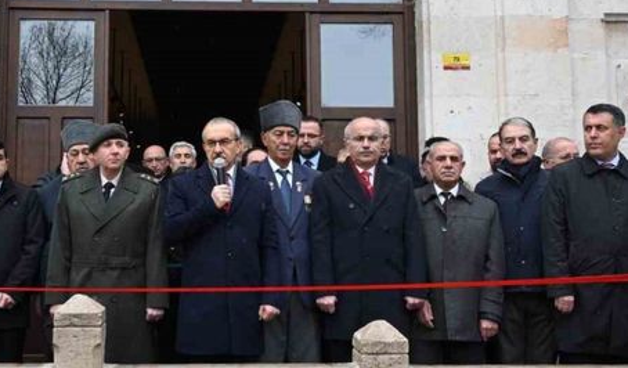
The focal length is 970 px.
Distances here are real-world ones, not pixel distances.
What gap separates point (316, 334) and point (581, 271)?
1676 mm

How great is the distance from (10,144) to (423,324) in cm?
449

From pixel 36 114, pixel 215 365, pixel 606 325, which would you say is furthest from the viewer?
pixel 36 114

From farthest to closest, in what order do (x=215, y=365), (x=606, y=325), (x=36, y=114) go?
(x=36, y=114) → (x=606, y=325) → (x=215, y=365)

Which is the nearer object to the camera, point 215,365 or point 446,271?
point 215,365

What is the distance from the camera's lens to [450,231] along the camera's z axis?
6263 mm

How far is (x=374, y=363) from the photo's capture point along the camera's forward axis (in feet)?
16.7

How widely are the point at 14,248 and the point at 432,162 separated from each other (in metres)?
2.81

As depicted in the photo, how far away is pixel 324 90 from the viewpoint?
9173mm

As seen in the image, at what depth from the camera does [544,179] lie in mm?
6611

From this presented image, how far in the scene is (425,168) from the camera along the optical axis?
7.17 metres

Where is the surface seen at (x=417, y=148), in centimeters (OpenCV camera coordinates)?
(96, -34, 920)

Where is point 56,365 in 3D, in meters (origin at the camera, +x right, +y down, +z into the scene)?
(-1.34, 0.94, 4.99)

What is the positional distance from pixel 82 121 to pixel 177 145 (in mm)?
1231

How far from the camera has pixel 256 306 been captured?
595 cm

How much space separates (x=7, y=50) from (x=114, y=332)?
3988 millimetres

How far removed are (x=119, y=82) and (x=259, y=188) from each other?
21.6 ft

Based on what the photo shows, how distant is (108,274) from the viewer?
5813 mm

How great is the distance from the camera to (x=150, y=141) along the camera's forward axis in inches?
668

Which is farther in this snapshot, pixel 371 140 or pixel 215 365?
pixel 371 140

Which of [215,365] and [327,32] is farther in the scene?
[327,32]

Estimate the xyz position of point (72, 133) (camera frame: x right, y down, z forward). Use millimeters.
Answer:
(-1853, -384, 7291)

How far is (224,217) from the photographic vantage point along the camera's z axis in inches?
234
